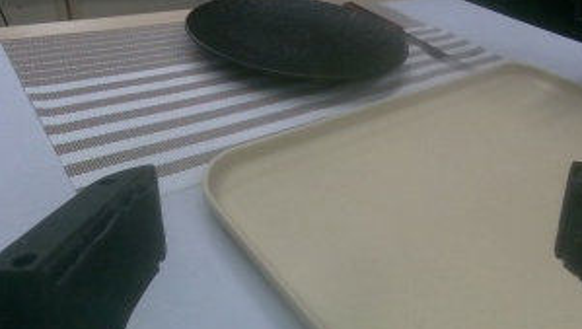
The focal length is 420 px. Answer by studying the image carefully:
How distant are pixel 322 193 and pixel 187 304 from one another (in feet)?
0.32

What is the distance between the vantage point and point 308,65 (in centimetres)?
37.7

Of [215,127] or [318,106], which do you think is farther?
[318,106]

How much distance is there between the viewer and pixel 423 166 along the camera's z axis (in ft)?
0.91

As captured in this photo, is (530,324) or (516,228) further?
(516,228)

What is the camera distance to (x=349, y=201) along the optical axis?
0.24 metres

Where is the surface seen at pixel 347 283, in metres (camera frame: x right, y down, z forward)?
(0.026, 0.055, 0.196)

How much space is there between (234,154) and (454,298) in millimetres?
142

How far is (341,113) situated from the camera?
30.1 centimetres

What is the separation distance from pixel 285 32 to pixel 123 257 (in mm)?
387

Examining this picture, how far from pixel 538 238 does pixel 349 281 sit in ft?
0.39

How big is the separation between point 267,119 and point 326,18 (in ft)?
0.68

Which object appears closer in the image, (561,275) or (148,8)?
(561,275)

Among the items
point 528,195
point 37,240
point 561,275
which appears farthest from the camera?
point 528,195

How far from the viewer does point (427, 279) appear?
0.663ft

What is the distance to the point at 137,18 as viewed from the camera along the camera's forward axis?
0.44 m

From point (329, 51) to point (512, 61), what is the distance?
0.734ft

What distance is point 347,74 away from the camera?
0.35 metres

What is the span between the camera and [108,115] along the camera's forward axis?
292 millimetres

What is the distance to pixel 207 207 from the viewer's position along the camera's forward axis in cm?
23.1

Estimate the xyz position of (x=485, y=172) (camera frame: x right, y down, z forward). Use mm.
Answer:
(132, 5, 278)

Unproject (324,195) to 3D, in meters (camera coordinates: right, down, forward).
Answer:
(0.019, 0.018, 0.244)

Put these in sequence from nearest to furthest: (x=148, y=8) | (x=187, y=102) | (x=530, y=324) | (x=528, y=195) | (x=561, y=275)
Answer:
(x=530, y=324), (x=561, y=275), (x=528, y=195), (x=187, y=102), (x=148, y=8)
